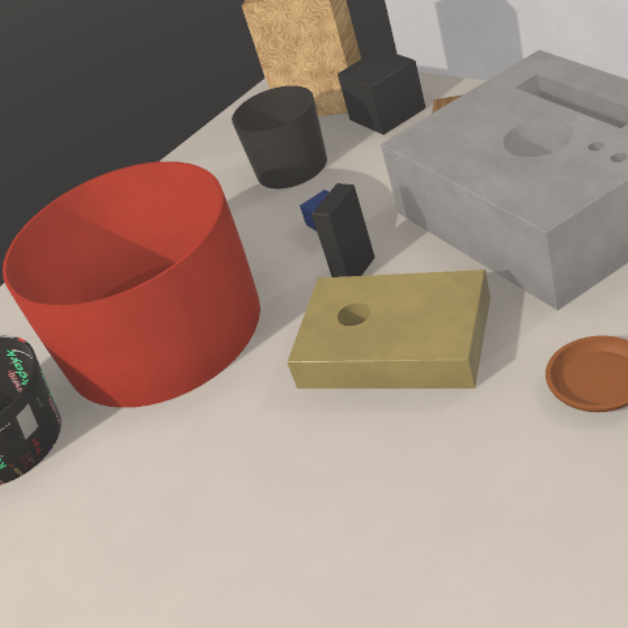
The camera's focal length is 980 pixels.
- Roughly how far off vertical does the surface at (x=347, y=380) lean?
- 0 deg
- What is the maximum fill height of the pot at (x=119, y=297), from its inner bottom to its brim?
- 10 cm
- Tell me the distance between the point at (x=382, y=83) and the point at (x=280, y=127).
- 11 cm
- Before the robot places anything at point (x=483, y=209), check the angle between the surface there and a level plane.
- 90 deg
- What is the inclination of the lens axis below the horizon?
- 39 deg
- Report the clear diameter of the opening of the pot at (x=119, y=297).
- 17 cm
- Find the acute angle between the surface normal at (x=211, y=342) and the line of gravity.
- 87 deg
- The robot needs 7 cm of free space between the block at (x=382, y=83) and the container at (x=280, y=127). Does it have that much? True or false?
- false
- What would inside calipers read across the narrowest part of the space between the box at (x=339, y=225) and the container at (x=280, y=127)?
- 13 cm
